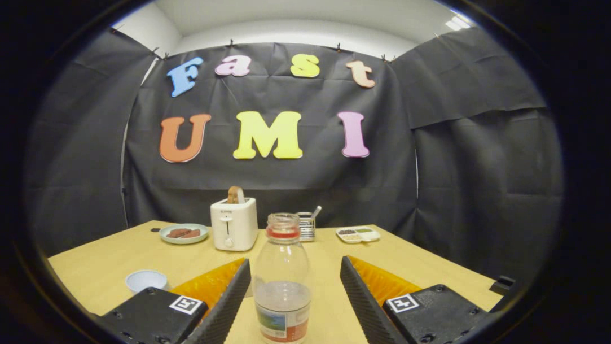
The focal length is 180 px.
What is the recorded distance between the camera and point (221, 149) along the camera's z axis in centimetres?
85.2

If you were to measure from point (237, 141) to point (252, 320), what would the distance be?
856 millimetres

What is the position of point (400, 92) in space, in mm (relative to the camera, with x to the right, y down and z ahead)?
(680, -661, 1079)

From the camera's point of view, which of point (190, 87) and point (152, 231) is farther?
point (190, 87)

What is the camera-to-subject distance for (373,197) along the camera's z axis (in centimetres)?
93.9

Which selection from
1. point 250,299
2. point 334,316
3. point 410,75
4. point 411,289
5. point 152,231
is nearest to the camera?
point 411,289

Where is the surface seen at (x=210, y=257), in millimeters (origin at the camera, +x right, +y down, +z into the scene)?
(-256, 258, 399)

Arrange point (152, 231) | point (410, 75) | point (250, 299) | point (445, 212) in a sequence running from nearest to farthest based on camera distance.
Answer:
1. point (250, 299)
2. point (152, 231)
3. point (445, 212)
4. point (410, 75)

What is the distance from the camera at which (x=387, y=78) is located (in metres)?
1.092

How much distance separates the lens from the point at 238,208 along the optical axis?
0.478 metres

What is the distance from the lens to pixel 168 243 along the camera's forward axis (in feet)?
1.468

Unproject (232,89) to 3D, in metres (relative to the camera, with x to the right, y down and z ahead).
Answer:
(-0.406, -0.559, 0.915)

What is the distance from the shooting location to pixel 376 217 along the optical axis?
3.050 feet

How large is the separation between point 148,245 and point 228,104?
871mm

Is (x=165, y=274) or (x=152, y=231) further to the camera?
(x=152, y=231)

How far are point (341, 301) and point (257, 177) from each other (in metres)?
0.716

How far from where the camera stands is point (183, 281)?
0.257 meters

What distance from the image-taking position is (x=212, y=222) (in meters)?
0.465

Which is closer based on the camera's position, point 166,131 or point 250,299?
point 250,299

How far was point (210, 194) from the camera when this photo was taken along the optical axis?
80.7 centimetres

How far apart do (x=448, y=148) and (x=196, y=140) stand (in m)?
1.367

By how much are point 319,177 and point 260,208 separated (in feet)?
1.067

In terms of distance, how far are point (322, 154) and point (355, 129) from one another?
10.38 inches
